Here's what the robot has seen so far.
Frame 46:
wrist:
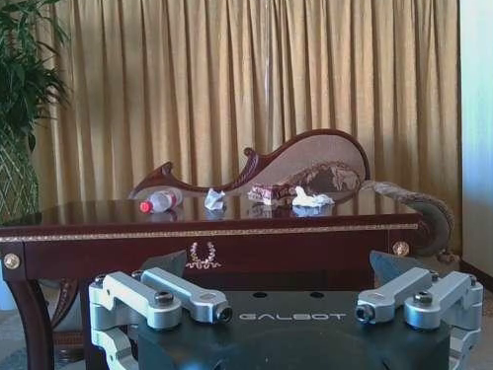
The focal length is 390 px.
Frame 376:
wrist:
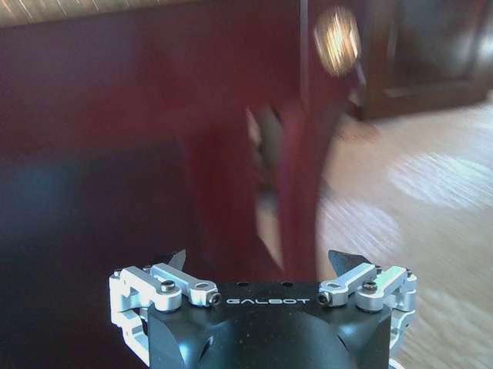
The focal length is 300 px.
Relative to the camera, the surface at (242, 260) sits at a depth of 0.86 m.
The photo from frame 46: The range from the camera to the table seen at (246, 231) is 1.05 m.
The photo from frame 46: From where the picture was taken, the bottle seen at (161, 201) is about 1.19 m away.
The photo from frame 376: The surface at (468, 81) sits 1.66 m from the camera.
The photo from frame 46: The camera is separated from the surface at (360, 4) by 3.05 m.
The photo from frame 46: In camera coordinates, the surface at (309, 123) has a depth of 3.18 m.
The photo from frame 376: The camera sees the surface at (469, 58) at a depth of 1.61 m.
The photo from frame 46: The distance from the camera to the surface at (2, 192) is 2.52 m.
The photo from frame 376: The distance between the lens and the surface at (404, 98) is 1.64 m.
